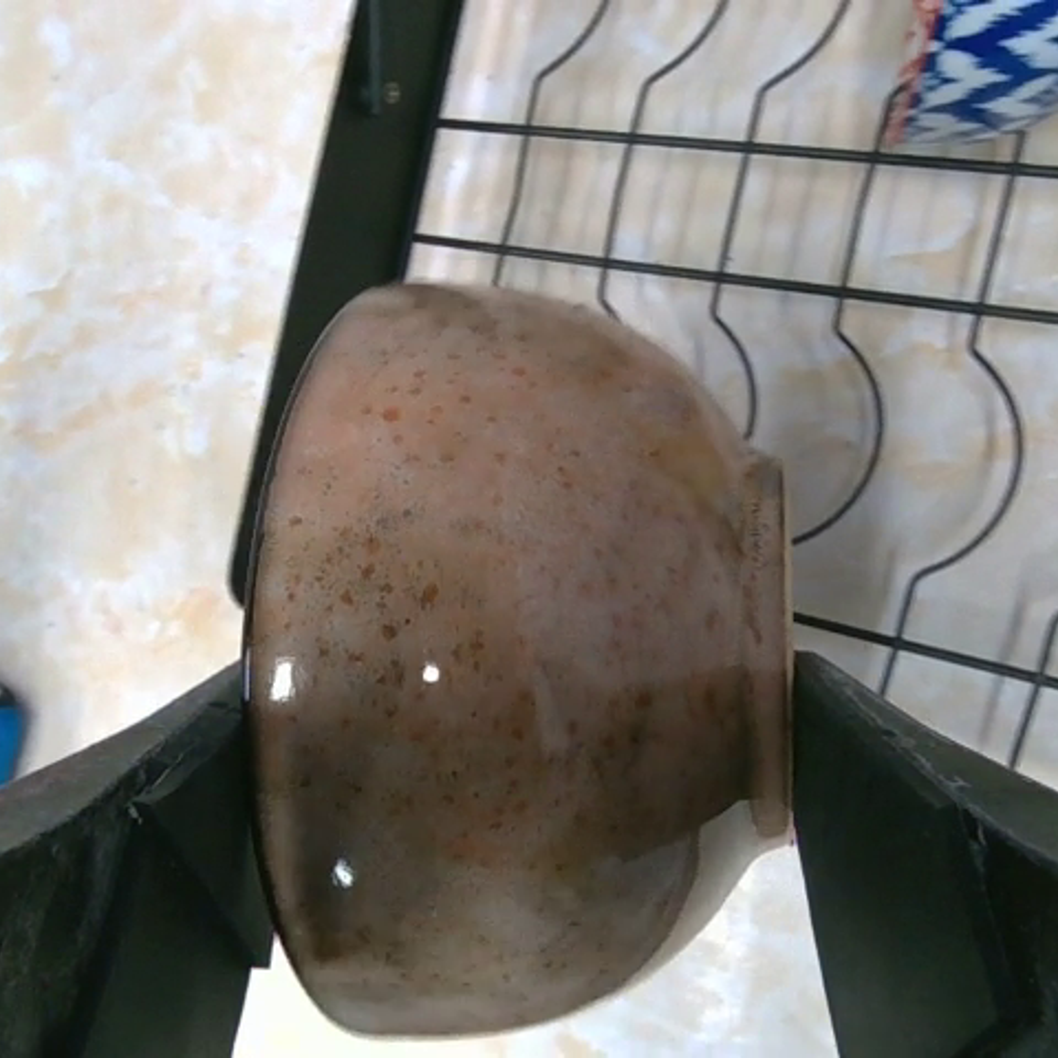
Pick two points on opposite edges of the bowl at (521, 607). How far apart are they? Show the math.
Actual span: about 6.6 cm
Opposite edges: (245, 660), (787, 660)
Span in pixels = 787 - 245 = 542 px
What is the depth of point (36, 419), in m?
0.40
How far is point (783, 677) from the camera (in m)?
0.12
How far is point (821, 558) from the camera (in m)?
0.28
